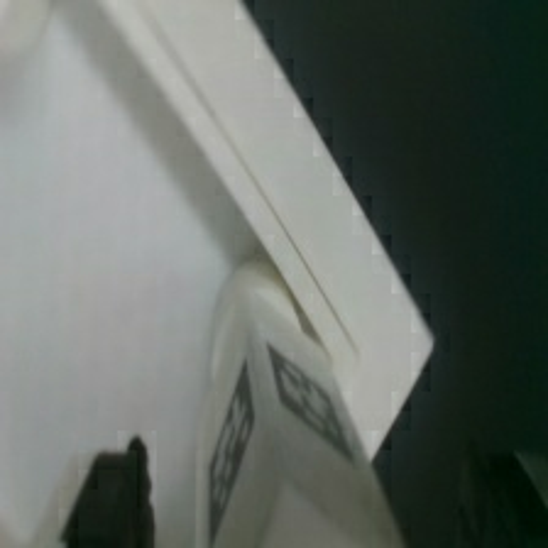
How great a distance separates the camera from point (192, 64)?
0.385 ft

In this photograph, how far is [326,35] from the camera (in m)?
0.148

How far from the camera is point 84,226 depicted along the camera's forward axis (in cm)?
14.4

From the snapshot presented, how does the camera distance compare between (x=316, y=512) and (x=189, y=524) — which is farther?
(x=189, y=524)

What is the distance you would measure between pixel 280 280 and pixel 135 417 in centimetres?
6.7

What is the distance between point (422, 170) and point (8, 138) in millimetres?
157

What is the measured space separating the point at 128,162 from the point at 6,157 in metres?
0.042

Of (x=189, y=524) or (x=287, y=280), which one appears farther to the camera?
(x=189, y=524)

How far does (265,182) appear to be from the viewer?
124 millimetres

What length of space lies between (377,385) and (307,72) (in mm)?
71

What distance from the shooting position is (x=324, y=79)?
0.493 feet

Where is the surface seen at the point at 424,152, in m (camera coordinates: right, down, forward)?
(0.060, -0.027, 0.158)

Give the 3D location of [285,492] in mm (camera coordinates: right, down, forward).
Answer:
(1, 21, 64)

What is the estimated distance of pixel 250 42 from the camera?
11.8 centimetres

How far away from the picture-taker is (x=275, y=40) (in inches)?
5.76

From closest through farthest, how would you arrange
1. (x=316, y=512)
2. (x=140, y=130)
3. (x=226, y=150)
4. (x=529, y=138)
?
(x=316, y=512) → (x=226, y=150) → (x=140, y=130) → (x=529, y=138)

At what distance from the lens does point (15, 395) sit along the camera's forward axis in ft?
0.489

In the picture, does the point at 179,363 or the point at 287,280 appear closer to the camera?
the point at 287,280

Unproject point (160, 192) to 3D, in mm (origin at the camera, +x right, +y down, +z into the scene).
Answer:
(-44, -16, 146)

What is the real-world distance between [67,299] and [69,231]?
15 millimetres

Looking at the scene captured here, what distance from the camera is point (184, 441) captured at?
15.8 cm

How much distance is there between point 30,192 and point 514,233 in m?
0.194

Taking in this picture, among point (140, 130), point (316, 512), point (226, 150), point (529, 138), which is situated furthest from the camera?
point (529, 138)
